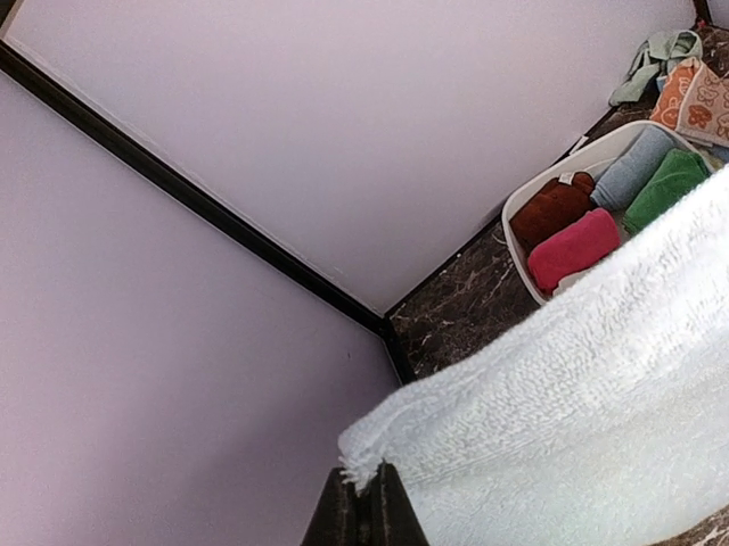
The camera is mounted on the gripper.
The spot at (x=114, y=526) sits 19.5 cm from the camera.
Between the spot at (x=419, y=242) and the spot at (x=119, y=22), the object deeper in the scene is the spot at (x=419, y=242).
In camera coordinates, the spot at (x=88, y=511) has a depth of 18.8 cm.
The camera sees the spot at (x=406, y=200) at a depth of 72.9 cm.
